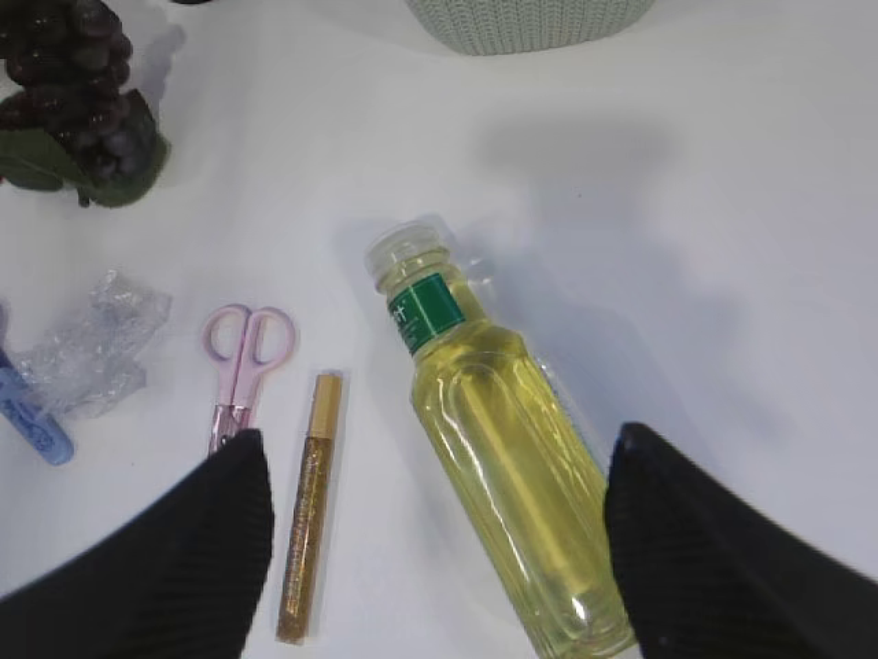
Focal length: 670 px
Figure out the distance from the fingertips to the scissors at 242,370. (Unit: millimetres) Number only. 266
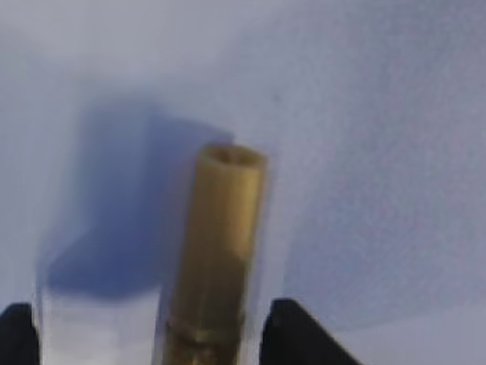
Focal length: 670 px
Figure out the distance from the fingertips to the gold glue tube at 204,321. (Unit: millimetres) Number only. 11
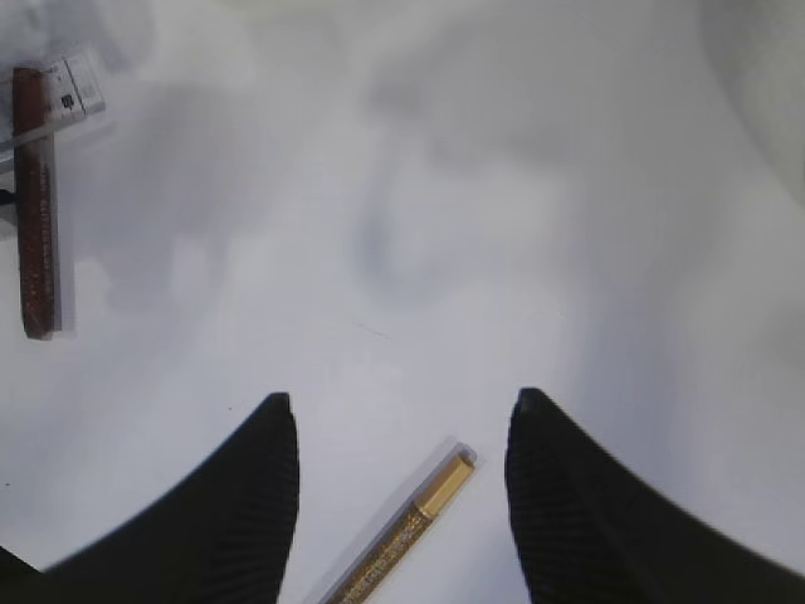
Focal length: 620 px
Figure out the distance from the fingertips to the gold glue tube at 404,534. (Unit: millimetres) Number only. 208
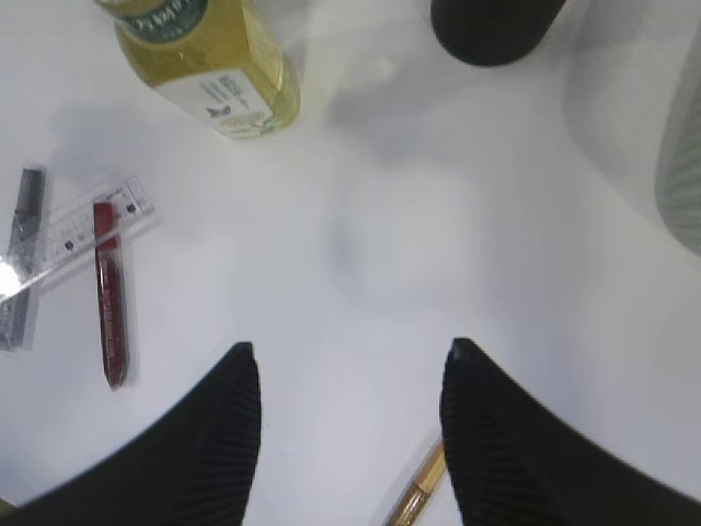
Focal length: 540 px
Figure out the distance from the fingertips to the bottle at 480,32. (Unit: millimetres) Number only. 253
